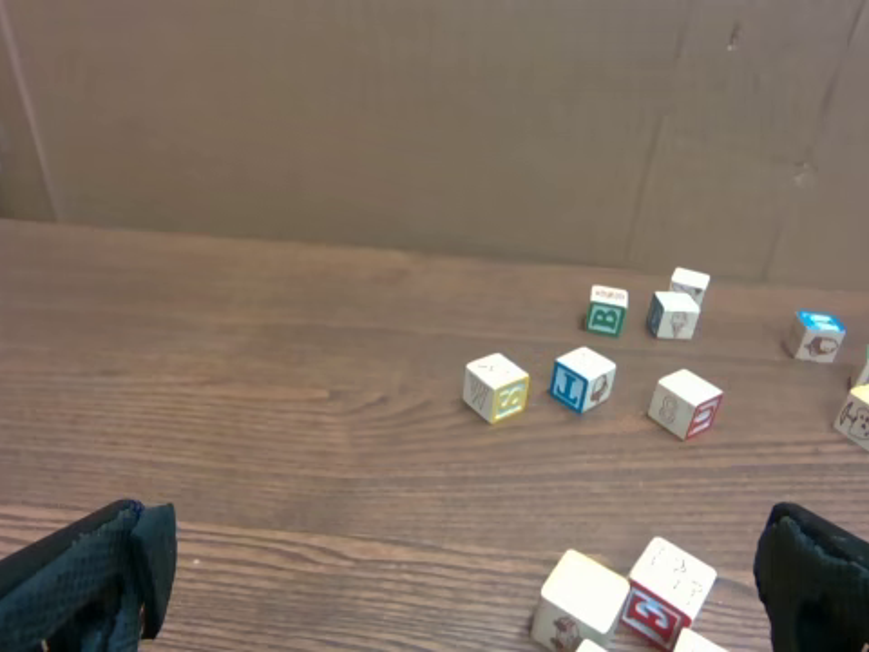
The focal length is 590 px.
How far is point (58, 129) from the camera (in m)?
0.625
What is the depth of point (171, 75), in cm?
58.1
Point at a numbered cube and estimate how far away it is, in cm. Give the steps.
Location: (583, 587)
Edge pixels: (542, 593), (617, 619)
Apparent size = sqrt((617 - 542)^2 + (619 - 593)^2) = 79 px
Real size ≈ 3.1 cm
Depth = focal length * real size / apparent size = 590 * 3.1 / 79 = 23.2 cm
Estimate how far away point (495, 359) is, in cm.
39.2
